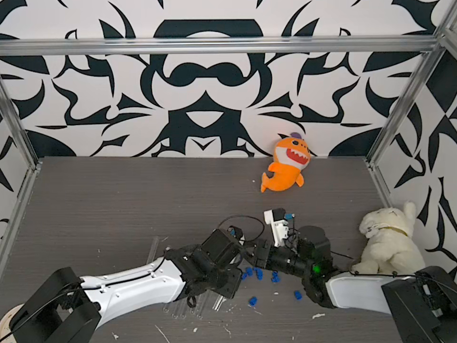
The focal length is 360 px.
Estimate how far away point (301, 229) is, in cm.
75.8
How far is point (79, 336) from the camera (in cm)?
44.1
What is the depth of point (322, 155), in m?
1.291
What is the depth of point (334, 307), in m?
0.692
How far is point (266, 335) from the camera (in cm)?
86.2
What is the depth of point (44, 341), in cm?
45.6
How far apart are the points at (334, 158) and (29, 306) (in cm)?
110.7
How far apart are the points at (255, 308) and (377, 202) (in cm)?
56.3
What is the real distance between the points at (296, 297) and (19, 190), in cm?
94.5
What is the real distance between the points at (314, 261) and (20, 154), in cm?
101.0
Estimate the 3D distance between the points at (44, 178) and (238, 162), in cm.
66.9
